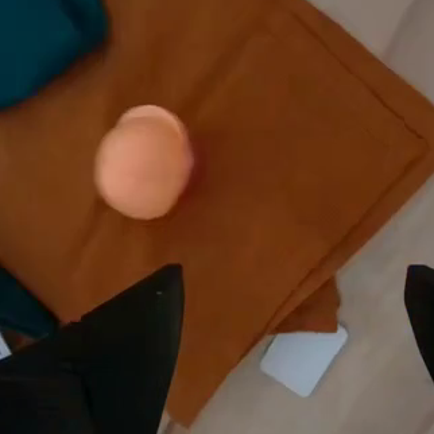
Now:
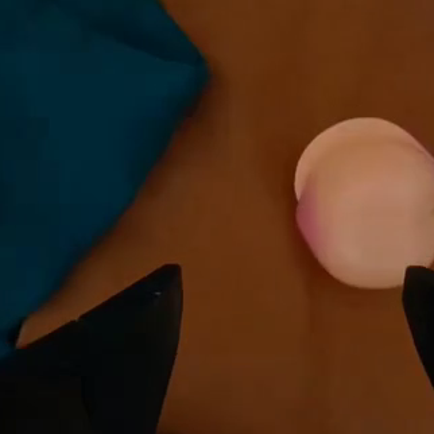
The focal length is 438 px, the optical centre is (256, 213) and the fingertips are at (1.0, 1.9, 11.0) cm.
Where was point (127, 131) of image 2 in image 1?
[38, 53]
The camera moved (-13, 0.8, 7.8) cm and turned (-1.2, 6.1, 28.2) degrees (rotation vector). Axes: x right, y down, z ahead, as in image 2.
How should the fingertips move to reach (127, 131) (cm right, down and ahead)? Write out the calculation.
Same point in image 1: (38, 53)
Lens distortion: small
Corrected for the turn = (38, 53) rotated by (1.2, -6.1, -28.2) degrees = (-81, 175)
Shift in x = -81 - 127 = -208 px
Pixels from centre = -81 - 256 = -337 px
Depth = (focal length × move right - pixels from centre × move ahead) / shift = (438 × (-13) - (-337) × 7.8) / (-208) = (-5694 - (-2628.6)) / (-208) = -3065.4 / (-208) = 14.7 cm
Right of the camera = (x - centre x) × depth / focal length = (127 - 256) × 14.7 / 438 = -4.3 cm
Down from the camera = (y - centre y) × depth / focal length = (131 - 213) × 14.7 / 438 = -2.8 cm
Offset = (right, down, depth) - fingertips = (-4.3, -2.8, 14.7) - (1.0, 1.9, 11.0) = (-5.3, -4.7, 3.7) cm
Would closing now pinch that exact spot? no
